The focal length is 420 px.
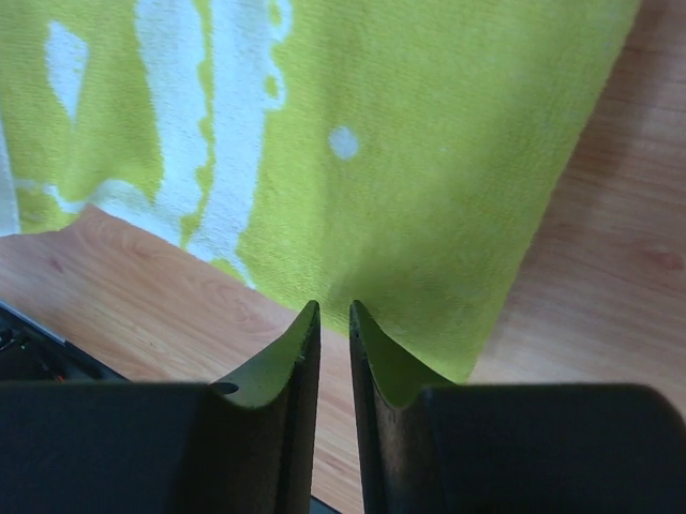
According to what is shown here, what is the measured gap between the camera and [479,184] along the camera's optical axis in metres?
0.11

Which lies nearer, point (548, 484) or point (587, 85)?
point (548, 484)

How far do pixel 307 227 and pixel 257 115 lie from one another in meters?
0.04

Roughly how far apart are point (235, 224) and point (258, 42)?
0.07 meters

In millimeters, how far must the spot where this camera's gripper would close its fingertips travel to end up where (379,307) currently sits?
16

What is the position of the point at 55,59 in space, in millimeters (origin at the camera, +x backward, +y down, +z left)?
(-158, -76, 109)

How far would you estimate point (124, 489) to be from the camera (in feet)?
0.10

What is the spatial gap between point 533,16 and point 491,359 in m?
0.11

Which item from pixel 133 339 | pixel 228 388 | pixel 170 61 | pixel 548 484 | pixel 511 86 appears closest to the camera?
pixel 548 484

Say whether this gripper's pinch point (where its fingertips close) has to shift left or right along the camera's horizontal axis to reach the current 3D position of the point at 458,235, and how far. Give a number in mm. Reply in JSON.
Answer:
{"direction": "right", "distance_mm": 36}

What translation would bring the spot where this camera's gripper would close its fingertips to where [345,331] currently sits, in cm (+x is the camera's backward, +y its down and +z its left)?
(-1.7, 1.0, -0.4)

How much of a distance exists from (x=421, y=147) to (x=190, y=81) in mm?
83

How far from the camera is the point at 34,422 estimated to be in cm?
3.2

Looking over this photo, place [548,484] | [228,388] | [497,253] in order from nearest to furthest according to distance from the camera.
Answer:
[548,484]
[228,388]
[497,253]

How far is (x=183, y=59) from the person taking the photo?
0.14 m

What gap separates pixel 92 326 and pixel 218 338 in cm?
16.7

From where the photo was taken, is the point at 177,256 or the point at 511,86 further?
the point at 177,256

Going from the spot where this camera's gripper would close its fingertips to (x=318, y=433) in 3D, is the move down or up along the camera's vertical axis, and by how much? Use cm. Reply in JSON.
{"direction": "down", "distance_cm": 8.7}

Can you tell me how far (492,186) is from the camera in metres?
0.11

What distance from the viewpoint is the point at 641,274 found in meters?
0.11

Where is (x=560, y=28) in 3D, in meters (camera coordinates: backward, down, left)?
(-0.086, -0.048, -0.047)

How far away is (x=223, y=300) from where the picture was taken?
22.6 cm

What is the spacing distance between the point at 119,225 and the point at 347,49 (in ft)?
0.62

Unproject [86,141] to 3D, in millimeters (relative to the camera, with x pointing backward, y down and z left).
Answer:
(-163, -45, 100)

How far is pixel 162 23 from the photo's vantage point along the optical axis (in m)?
0.13

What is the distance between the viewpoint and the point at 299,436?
0.237 feet

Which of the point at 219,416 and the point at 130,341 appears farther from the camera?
the point at 130,341
